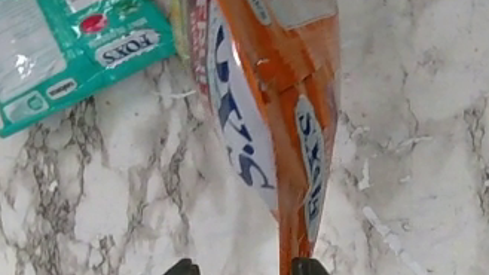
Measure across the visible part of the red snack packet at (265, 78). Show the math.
Actual size: about 4.5 cm
Edge pixels: (196, 78), (336, 78)
Apparent size = 336 - 196 = 140 px
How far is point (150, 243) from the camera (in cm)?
40.9
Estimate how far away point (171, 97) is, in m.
0.40
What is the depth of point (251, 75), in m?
0.15
